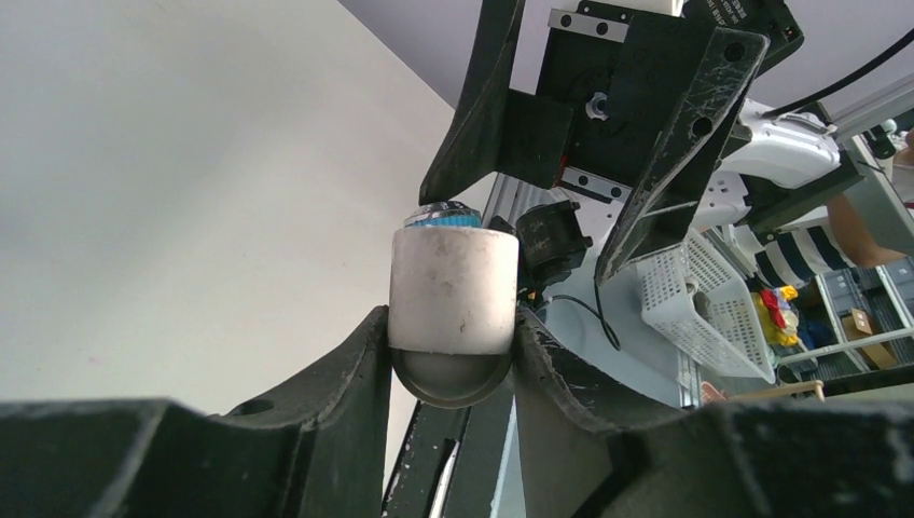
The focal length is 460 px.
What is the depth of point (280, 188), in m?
0.487
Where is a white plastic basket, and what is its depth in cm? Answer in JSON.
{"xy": [721, 342], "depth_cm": 84.3}
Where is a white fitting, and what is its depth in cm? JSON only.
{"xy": [455, 263], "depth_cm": 11.3}
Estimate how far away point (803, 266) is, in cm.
141.3
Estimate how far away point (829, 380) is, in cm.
349.8
